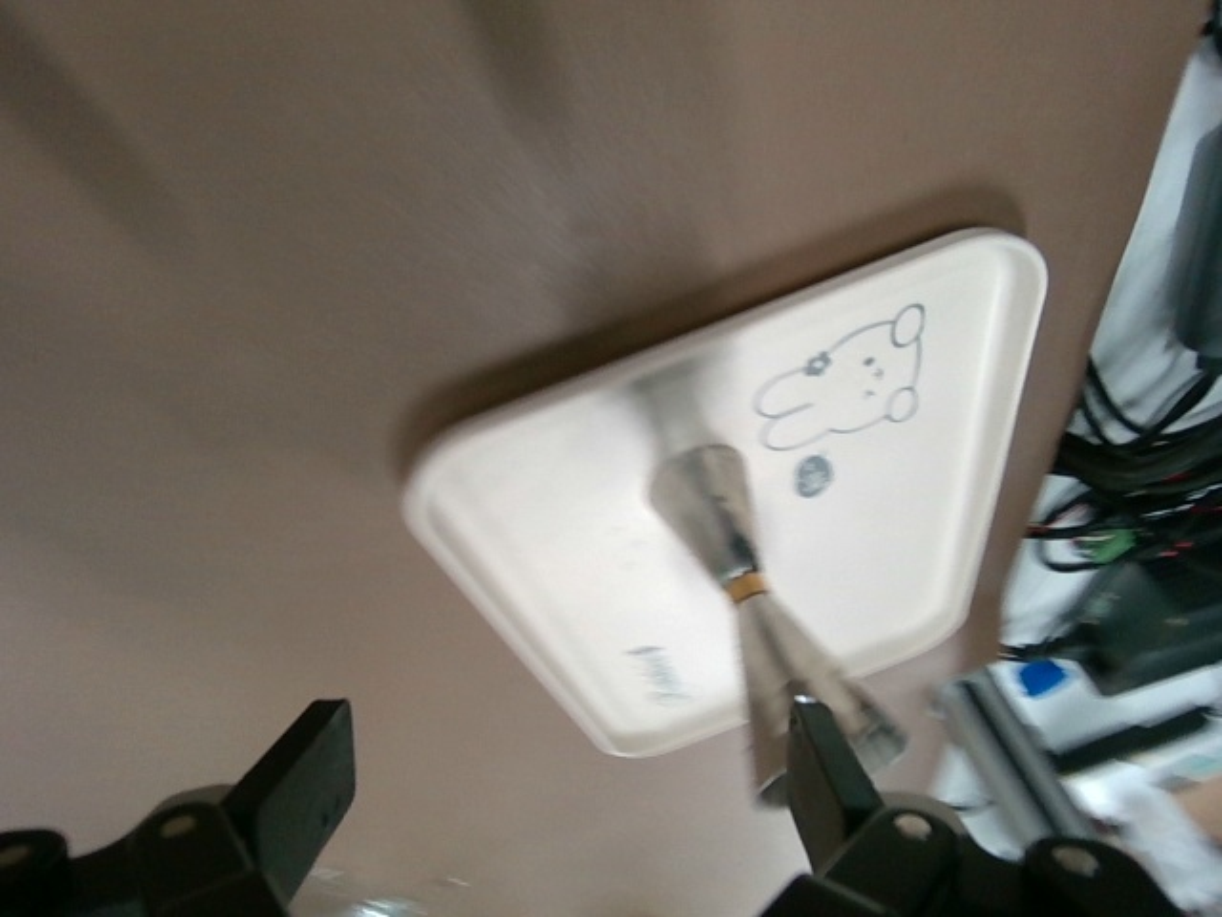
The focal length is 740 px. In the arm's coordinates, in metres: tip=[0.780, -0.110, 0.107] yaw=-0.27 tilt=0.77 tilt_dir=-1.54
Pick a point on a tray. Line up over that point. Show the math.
Tray: pixel (552, 556)
Spot straight below the gripper: (490, 436)
Error right in the image ≈ 0.015 m
Error up in the image ≈ -0.078 m
Image right, in the arm's axes = (cos(yaw), sin(yaw)) = (cos(-0.27), sin(-0.27)) = (0.964, -0.267)
Image up, in the arm's axes = (-sin(yaw), cos(yaw)) = (0.267, 0.964)
Move = error right × image right + error up × image up = 0.015 × (0.964, -0.267) + (-0.078) × (0.267, 0.964) = (-0.006, -0.079) m
New position = tip + move = (0.780, -0.110) + (-0.006, -0.079) = (0.774, -0.189) m
Length of the move = √((-0.006)² + (-0.079)²) = 0.079 m
Already lined up (within 0.02 m)? 0.079 ≥ 0.02, so no
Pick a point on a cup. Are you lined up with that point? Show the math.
Cup: pixel (703, 503)
Spot straight below the gripper: (490, 436)
Error right in the image ≈ 0.071 m
Error up in the image ≈ -0.047 m
Image right, in the arm's axes = (cos(yaw), sin(yaw)) = (cos(-0.27), sin(-0.27)) = (0.964, -0.267)
Image up, in the arm's axes = (-sin(yaw), cos(yaw)) = (0.267, 0.964)
Move = error right × image right + error up × image up = 0.071 × (0.964, -0.267) + (-0.047) × (0.267, 0.964) = (0.056, -0.064) m
New position = tip + move = (0.780, -0.110) + (0.056, -0.064) = (0.836, -0.174) m
Length of the move = √(0.056² + (-0.064)²) = 0.085 m
Lined up (within 0.02 m)? 0.085 ≥ 0.02, so no
